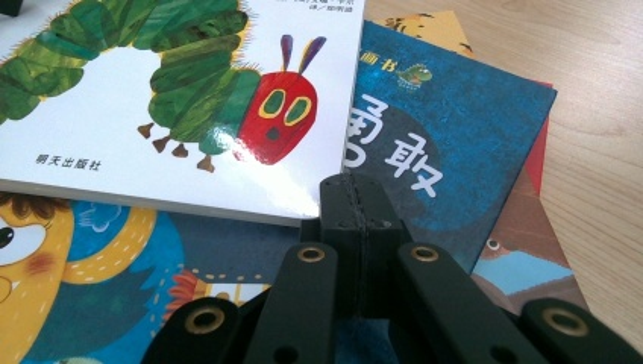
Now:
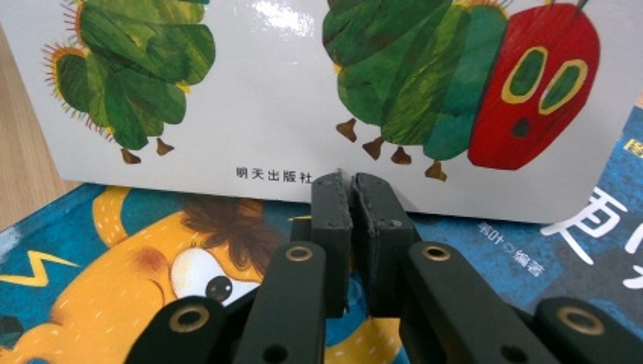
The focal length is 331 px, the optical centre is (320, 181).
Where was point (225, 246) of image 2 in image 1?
[8, 204]
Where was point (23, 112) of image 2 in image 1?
out of view
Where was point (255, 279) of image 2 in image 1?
[35, 222]
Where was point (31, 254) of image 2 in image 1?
out of view
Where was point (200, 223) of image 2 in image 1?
out of view
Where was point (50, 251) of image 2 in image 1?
out of view
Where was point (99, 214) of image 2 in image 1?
out of view
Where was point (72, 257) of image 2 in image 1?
out of view
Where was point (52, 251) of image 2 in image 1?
out of view
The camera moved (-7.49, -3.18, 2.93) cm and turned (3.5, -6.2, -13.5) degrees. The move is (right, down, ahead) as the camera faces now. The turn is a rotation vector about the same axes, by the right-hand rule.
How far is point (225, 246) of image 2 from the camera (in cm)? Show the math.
Match in image 1: (8, 204)
Lens distortion: small
Corrected for the turn = (8, 204) rotated by (-3.5, 6.2, 13.5) degrees = (70, 158)
Disparity in x = 70 − 225 = -155 px
Pixels from centre = 70 − 320 = -250 px
Depth = (focal length × move right − pixels from centre × move ahead) / disparity = (331 × (-7.49) − (-250) × 2.93) / (-155) = (-2479.19 − (-732.5)) / (-155) = -1746.69 / (-155) = 11.3 cm
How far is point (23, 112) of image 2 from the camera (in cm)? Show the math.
Match in image 1: out of view, so can't triangulate
Depth ≈ 19.5 cm
